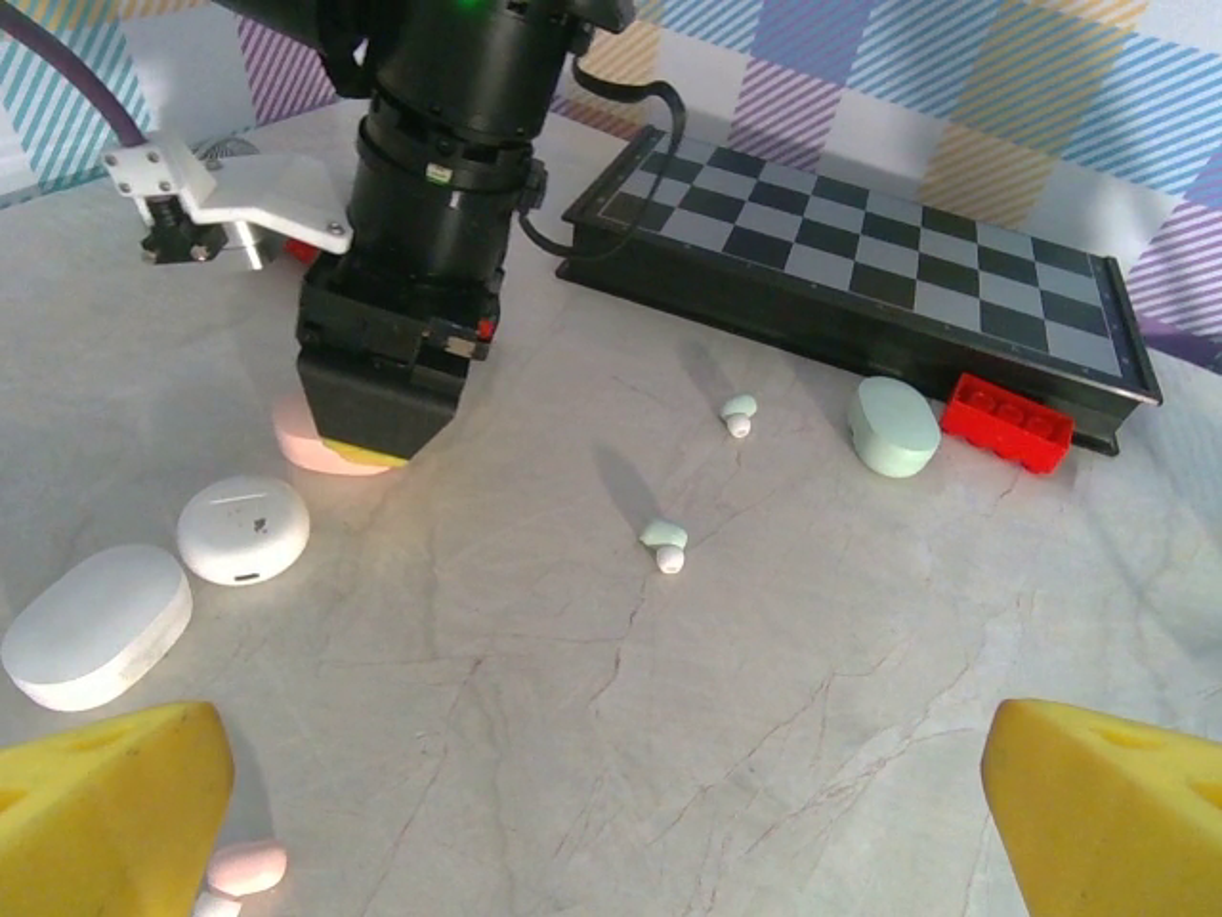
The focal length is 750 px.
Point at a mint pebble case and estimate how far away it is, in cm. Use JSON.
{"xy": [894, 425], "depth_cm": 38.8}
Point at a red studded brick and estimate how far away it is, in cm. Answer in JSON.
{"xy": [1003, 421], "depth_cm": 40.5}
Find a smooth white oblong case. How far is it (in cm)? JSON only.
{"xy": [96, 621], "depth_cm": 25.0}
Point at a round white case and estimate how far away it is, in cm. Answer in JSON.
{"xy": [243, 530], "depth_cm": 29.0}
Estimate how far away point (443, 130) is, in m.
0.236
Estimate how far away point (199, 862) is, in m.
0.087
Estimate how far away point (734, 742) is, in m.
0.279
